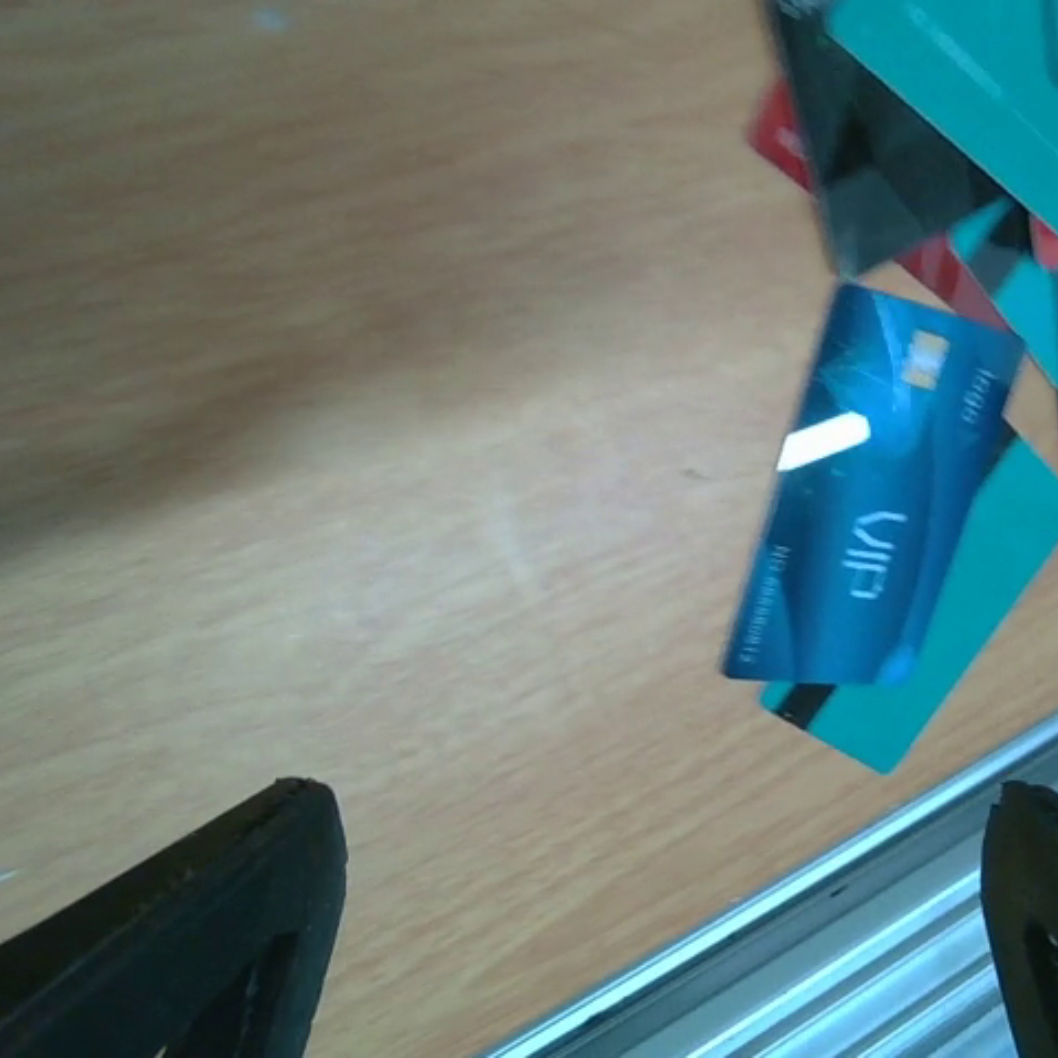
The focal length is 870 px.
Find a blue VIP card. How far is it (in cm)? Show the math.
Pixel: (891, 450)
Endpoints: (812, 681), (940, 310)
Span in the image = √((940 - 812)² + (681 - 310)²) = 392 px
Physical span ≈ 8.5 cm
Depth = focal length × physical span / span in the image = 870 × 8.5 / 392 = 18.9 cm
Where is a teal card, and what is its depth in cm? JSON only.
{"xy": [1023, 512], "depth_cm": 20.9}
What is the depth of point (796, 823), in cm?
21.4
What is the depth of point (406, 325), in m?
0.135
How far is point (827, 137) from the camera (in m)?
0.152
